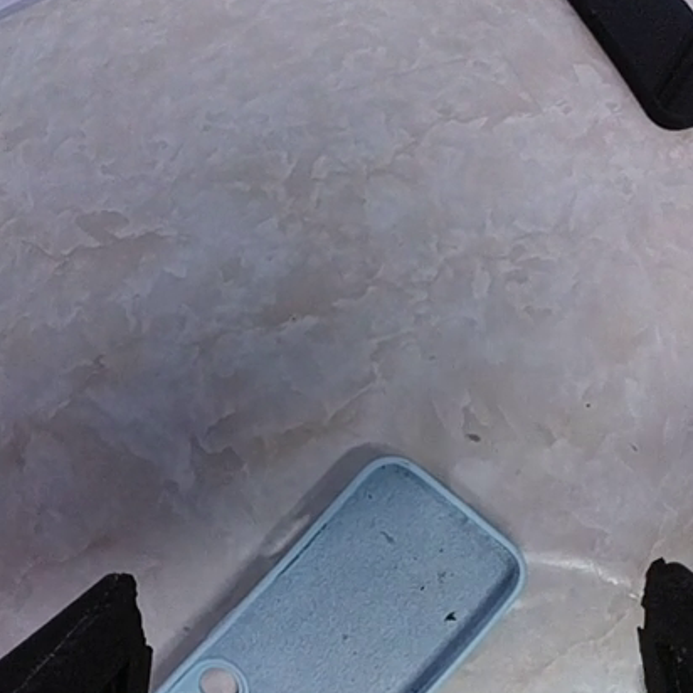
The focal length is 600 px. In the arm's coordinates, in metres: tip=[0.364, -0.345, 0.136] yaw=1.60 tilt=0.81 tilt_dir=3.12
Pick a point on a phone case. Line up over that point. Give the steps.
Phone case: pixel (401, 576)
Where the gripper would land: (377, 566)
Error right in the picture ≈ 0.009 m
Error up in the picture ≈ -0.004 m
Picture right, in the arm's axes = (cos(yaw), sin(yaw)) = (cos(1.60), sin(1.60)) = (-0.029, 1.000)
Picture up, in the arm's axes = (-sin(yaw), cos(yaw)) = (-1.000, -0.029)
Move = error right * picture right + error up * picture up = 0.009 * (-0.029, 1.000) + (-0.004) * (-1.000, -0.029) = (0.004, 0.009) m
New position = tip + move = (0.364, -0.345) + (0.004, 0.009) = (0.368, -0.336) m
Length of the move = sqrt(0.004^2 + 0.009^2) = 0.010 m
Lined up before moving (within 0.02 m)? 0.010 < 0.02, so yes
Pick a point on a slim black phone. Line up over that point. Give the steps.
Slim black phone: pixel (677, 69)
Where the gripper would land: (377, 566)
Error right in the picture ≈ 0.171 m
Error up in the picture ≈ 0.241 m
Picture right, in the arm's axes = (cos(yaw), sin(yaw)) = (cos(1.60), sin(1.60)) = (-0.029, 1.000)
Picture up, in the arm's axes = (-sin(yaw), cos(yaw)) = (-1.000, -0.029)
Move = error right * picture right + error up * picture up = 0.171 * (-0.029, 1.000) + 0.241 * (-1.000, -0.029) = (-0.246, 0.164) m
New position = tip + move = (0.364, -0.345) + (-0.246, 0.164) = (0.118, -0.181) m
Length of the move = sqrt((-0.246)^2 + 0.164^2) = 0.296 m
Lined up before moving (within 0.02 m)? 0.296 >= 0.02, so no
